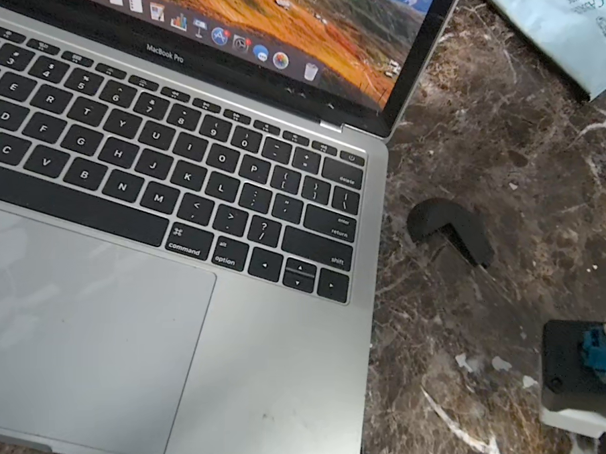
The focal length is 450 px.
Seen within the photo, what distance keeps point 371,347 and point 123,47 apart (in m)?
0.224

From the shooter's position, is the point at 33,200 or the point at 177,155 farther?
the point at 177,155

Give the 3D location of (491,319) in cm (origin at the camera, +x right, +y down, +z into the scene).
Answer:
(11.5, 5.3, 26.7)

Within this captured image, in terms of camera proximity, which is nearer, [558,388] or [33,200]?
[558,388]

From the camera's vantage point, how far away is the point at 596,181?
0.364 metres

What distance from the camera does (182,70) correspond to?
11.49 inches

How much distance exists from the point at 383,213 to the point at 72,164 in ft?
0.583

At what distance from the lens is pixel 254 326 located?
0.221 metres

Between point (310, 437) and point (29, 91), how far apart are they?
0.225m

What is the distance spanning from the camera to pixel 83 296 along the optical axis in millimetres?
208

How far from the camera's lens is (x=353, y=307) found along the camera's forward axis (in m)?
0.239

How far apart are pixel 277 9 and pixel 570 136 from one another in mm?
277

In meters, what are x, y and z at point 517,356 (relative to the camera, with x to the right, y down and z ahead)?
(0.128, 0.072, 0.258)

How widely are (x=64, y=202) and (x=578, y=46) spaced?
46.1 cm

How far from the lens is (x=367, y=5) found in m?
0.256

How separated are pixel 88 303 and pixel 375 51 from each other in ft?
0.658

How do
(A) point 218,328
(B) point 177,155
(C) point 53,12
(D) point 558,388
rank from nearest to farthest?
(D) point 558,388 → (A) point 218,328 → (B) point 177,155 → (C) point 53,12

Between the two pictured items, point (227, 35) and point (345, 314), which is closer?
point (345, 314)

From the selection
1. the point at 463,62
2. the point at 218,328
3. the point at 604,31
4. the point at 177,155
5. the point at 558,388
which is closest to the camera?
the point at 558,388

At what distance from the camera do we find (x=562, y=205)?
1.105 ft

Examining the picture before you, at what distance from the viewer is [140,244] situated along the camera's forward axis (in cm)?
22.9

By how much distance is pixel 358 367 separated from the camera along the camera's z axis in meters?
0.222

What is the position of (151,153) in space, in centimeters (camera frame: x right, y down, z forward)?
(-8.3, -3.7, 25.5)
